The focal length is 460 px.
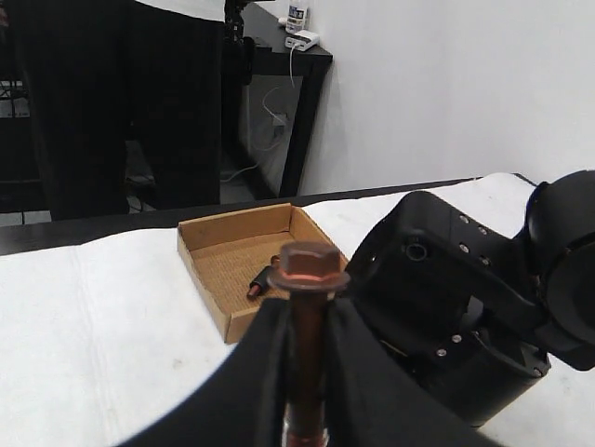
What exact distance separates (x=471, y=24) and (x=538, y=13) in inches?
6.15

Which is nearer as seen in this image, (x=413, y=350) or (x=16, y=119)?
(x=413, y=350)

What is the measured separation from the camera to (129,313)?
17.67 inches

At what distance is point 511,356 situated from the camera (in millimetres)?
225

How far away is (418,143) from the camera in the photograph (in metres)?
1.157

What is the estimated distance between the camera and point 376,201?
0.720 meters

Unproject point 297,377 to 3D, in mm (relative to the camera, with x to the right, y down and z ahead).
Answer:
(0, 41, 108)

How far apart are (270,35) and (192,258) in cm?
119.8

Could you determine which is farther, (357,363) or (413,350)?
(413,350)

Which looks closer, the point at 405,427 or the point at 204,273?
the point at 405,427

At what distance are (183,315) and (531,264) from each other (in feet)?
1.094

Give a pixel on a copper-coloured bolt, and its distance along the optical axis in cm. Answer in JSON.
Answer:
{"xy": [313, 267], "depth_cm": 10.6}

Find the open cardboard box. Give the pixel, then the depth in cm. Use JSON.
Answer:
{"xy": [231, 222], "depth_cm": 55.7}

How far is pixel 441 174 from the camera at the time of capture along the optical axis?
3.612 feet

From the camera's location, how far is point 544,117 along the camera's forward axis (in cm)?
83.8

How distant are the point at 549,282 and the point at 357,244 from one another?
41.0 cm

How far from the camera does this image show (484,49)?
3.065 feet

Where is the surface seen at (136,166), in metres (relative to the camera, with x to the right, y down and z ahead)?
(-0.685, -0.158, 1.949)

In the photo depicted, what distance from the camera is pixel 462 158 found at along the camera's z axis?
3.387 ft
